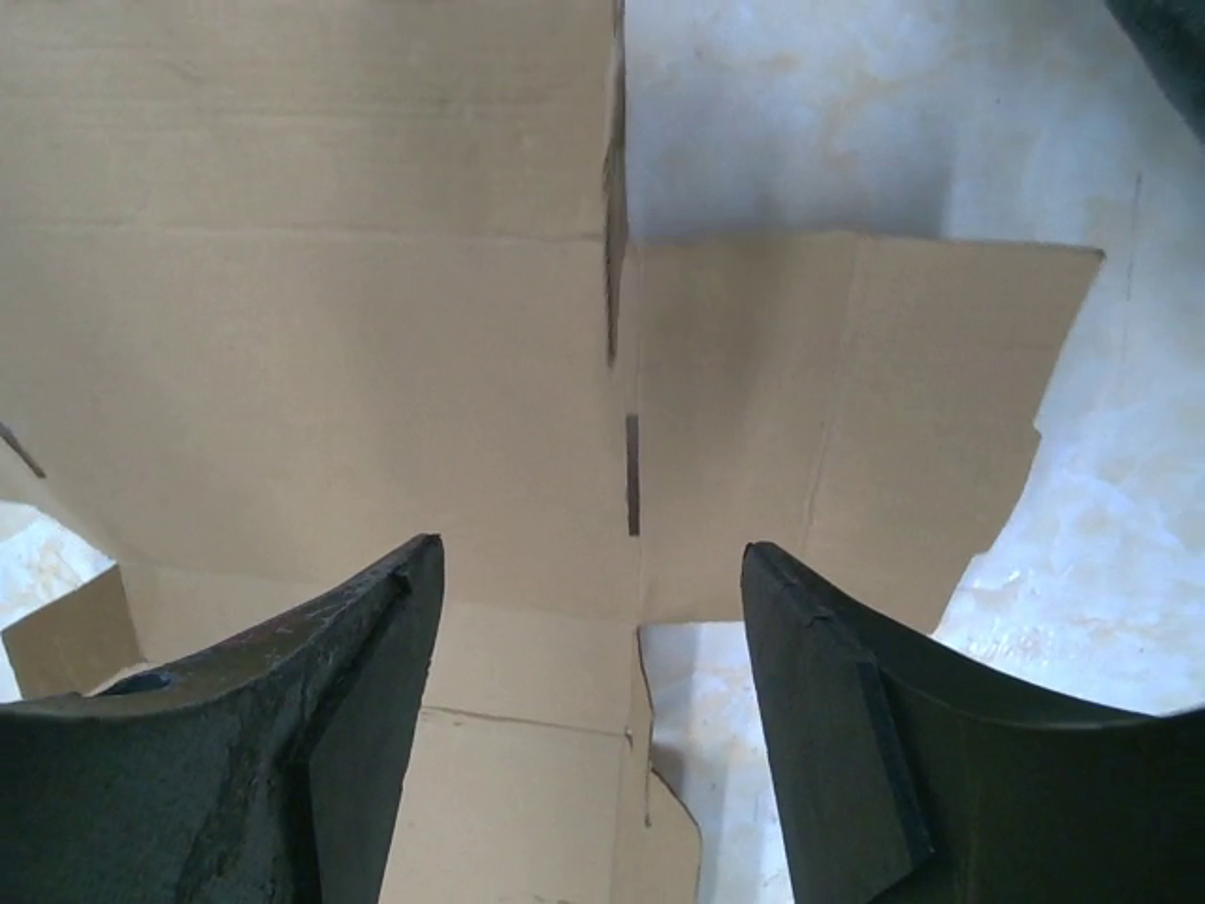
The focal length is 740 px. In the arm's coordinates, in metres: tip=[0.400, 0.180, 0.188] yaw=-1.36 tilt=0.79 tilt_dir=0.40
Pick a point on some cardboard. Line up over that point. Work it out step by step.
Cardboard: pixel (311, 236)
Spot straight below the gripper: (664, 464)
Error right in the picture ~ -0.088 m
Error up in the picture ~ 0.075 m
Picture right, in the arm's axes = (cos(yaw), sin(yaw)) = (cos(-1.36), sin(-1.36)) = (0.209, -0.978)
Picture up, in the arm's axes = (-sin(yaw), cos(yaw)) = (0.978, 0.209)
Move = error right * picture right + error up * picture up = -0.088 * (0.209, -0.978) + 0.075 * (0.978, 0.209) = (0.055, 0.102) m
New position = tip + move = (0.400, 0.180) + (0.055, 0.102) = (0.455, 0.282) m
Length of the move = sqrt(0.055**2 + 0.102**2) = 0.116 m
Already lined up (within 0.02 m)? 0.116 >= 0.02, so no
